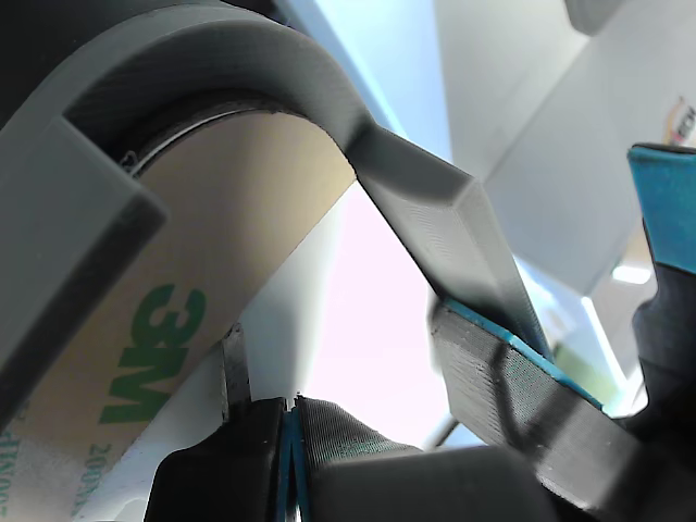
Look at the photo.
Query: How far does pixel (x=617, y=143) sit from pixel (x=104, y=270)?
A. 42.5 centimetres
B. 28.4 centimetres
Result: B
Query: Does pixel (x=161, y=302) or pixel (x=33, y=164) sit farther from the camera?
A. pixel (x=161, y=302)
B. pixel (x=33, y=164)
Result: A
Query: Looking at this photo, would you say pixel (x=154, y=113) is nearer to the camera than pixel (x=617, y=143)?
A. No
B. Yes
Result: B
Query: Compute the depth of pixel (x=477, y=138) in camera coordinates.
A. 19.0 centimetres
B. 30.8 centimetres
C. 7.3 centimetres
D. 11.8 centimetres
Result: B
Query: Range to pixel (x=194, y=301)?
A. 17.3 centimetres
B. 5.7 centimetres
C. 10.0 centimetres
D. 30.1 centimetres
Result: C
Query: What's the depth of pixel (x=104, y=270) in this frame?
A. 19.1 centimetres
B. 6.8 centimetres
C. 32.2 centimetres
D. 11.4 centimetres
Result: B
